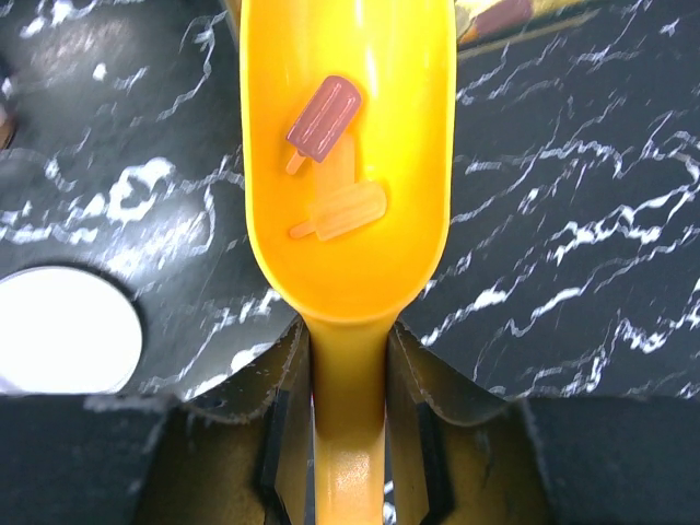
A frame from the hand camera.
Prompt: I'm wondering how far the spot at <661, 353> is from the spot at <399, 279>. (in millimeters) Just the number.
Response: 404

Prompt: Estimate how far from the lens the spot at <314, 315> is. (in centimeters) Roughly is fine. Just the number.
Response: 12

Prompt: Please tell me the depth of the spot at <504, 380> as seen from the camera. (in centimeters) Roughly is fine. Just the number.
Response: 35

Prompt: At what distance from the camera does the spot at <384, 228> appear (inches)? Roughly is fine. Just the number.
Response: 5

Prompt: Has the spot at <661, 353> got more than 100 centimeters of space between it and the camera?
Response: No.

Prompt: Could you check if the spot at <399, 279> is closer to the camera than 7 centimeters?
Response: No.

